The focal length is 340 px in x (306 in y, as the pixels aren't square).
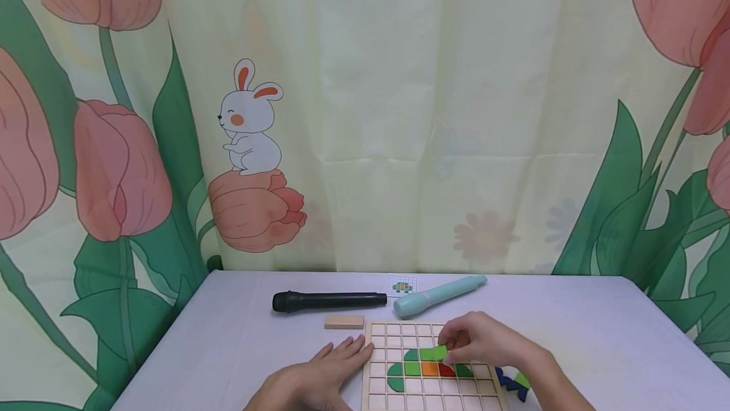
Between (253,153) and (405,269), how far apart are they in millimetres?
468

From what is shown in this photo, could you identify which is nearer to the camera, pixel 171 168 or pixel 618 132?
pixel 618 132

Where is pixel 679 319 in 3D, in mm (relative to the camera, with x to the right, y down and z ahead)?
(633, 253, 666)

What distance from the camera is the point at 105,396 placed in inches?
21.00

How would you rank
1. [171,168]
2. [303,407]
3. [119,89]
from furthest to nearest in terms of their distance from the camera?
[171,168]
[119,89]
[303,407]

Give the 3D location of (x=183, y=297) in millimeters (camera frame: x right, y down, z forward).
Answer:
(-393, 221, 742)

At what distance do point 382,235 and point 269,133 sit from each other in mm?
350

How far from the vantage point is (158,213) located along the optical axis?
2.198 feet

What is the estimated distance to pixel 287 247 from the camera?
0.83 m

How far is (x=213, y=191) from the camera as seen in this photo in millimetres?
726

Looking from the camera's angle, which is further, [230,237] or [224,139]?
[230,237]

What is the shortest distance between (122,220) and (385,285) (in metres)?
0.54

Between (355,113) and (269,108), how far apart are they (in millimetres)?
171

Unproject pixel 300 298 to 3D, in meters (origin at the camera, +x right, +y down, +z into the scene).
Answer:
(-0.132, 0.213, 0.703)

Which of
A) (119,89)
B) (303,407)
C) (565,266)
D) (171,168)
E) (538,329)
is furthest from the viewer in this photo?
(565,266)

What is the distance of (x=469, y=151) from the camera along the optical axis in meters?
0.67

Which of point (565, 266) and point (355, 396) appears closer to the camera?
point (355, 396)

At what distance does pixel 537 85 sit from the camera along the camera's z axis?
60.3 cm

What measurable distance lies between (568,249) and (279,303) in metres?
0.66

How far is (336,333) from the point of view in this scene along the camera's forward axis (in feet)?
2.13

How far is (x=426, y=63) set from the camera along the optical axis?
58.2 centimetres

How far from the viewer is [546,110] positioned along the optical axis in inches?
24.60

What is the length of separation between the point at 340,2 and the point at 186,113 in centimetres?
38.8
